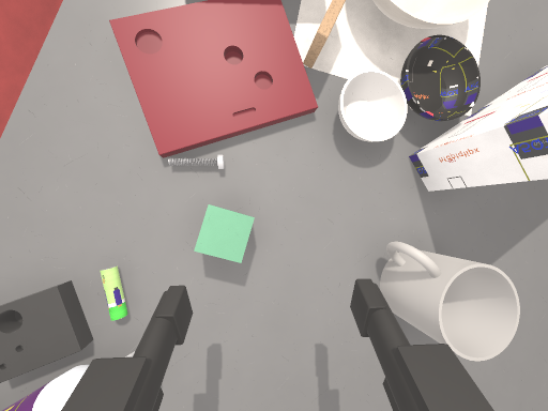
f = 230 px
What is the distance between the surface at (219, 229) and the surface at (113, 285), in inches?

5

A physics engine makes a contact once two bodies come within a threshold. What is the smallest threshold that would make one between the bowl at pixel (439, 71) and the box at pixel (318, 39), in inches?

4

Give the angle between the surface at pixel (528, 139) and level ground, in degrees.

90

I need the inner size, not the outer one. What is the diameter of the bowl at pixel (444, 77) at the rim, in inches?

4

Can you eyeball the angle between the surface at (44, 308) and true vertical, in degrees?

90

